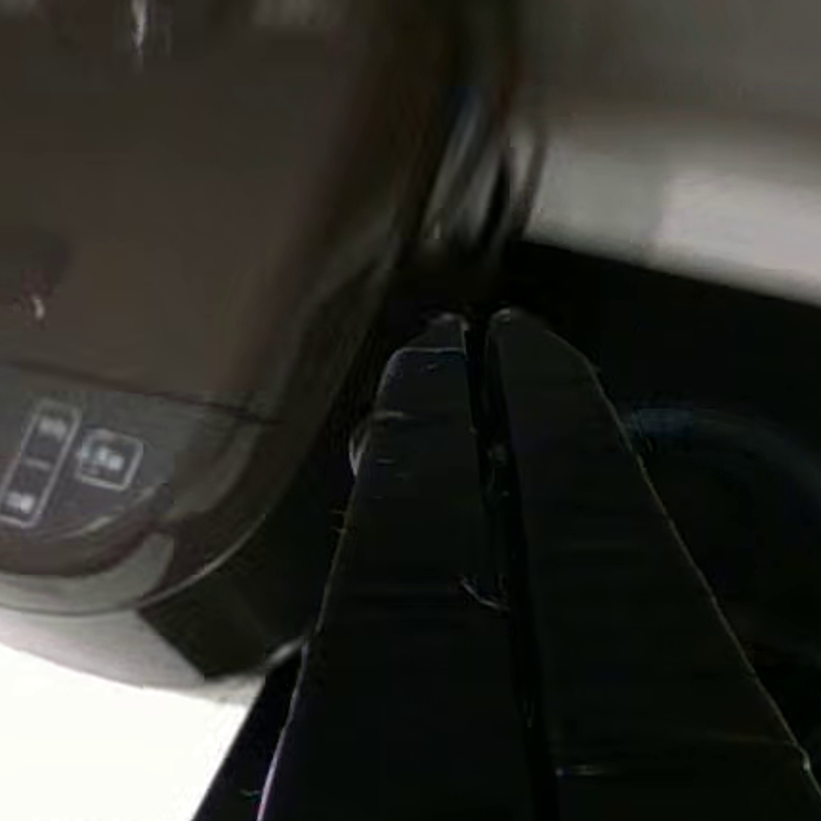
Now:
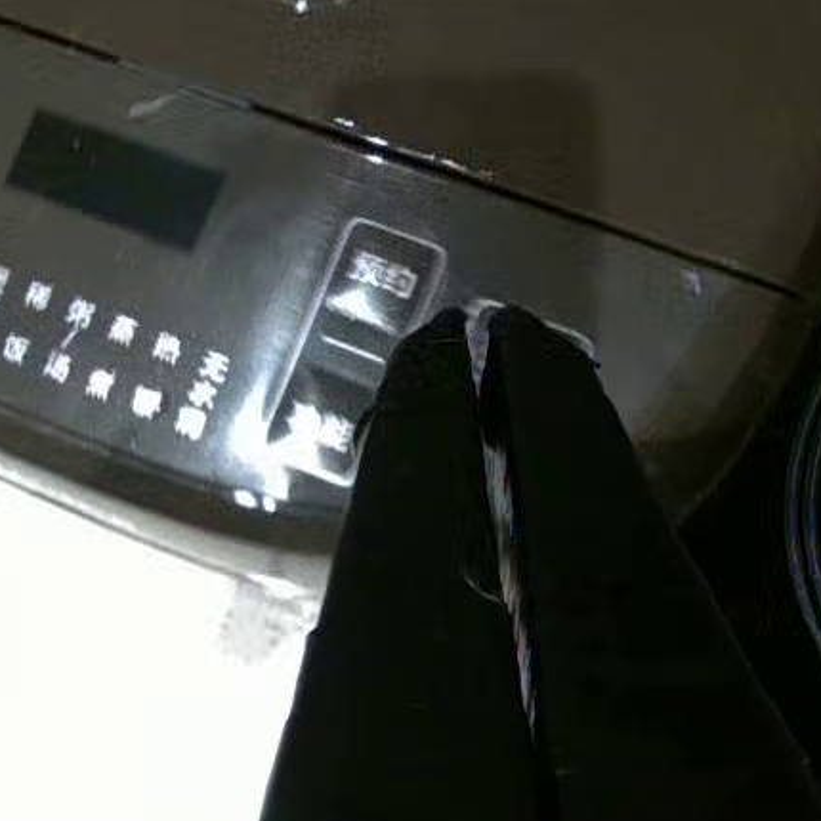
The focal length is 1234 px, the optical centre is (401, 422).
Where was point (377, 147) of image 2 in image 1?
[52, 368]
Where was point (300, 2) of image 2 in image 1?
[23, 307]
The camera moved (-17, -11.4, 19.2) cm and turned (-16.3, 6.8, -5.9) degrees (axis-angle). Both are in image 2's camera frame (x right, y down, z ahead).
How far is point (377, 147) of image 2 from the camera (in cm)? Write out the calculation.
Match in image 1: (52, 368)
Lens distortion: small
Without the rotation = (52, 368) rotated by (16.3, -6.8, 5.9) degrees = (-113, -58)
Shift in x = -113 - 377 = -490 px
Pixels from centre = -113 - 401 = -514 px
Depth = (focal length · move right - pixels from centre · move ahead) / shift = (1234 · (-17) - (-514) · 19.2) / (-490) = (-20978 - (-9868.8)) / (-490) = -11109.2 / (-490) = 22.7 cm
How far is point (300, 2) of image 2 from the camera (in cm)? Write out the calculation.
Match in image 1: (23, 307)
Lens distortion: small
Without the rotation = (23, 307) rotated by (16.3, -6.8, 5.9) degrees = (-147, -135)
Shift in x = -147 - 300 = -447 px
Pixels from centre = -147 - 401 = -548 px
Depth = (focal length · move right - pixels from centre · move ahead) / shift = (1234 · (-17) - (-548) · 19.2) / (-447) = (-20978 - (-10521.6)) / (-447) = -10456.4 / (-447) = 23.4 cm
